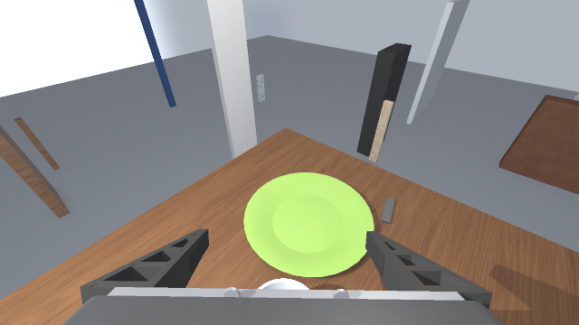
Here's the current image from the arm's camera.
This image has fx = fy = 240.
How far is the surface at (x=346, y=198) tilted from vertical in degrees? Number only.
67
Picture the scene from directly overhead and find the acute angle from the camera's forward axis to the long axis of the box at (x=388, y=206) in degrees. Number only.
27
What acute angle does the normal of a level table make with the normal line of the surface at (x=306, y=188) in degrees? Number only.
22
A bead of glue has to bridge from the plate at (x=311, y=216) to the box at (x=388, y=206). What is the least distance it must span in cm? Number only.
2.4
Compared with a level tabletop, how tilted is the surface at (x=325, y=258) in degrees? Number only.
22
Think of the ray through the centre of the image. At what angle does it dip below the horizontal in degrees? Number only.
39
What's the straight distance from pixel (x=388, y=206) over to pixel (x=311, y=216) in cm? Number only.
13.7
